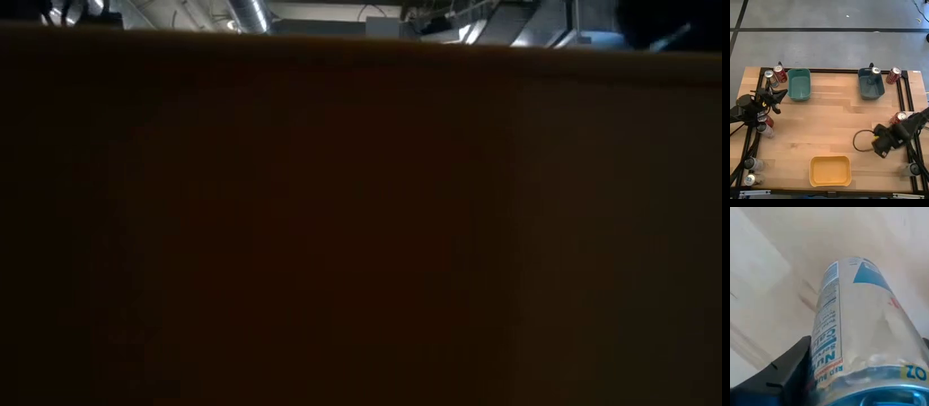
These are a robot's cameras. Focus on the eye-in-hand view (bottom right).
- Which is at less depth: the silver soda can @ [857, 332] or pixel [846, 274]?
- The silver soda can @ [857, 332]
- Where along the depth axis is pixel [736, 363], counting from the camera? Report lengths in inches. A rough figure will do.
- 11 in
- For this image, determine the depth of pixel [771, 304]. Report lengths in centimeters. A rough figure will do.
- 23 cm
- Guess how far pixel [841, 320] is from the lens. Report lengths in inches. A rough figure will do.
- 3 in
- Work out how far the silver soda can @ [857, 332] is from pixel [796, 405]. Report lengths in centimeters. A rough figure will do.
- 3 cm
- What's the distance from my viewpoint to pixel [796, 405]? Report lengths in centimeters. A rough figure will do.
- 7 cm
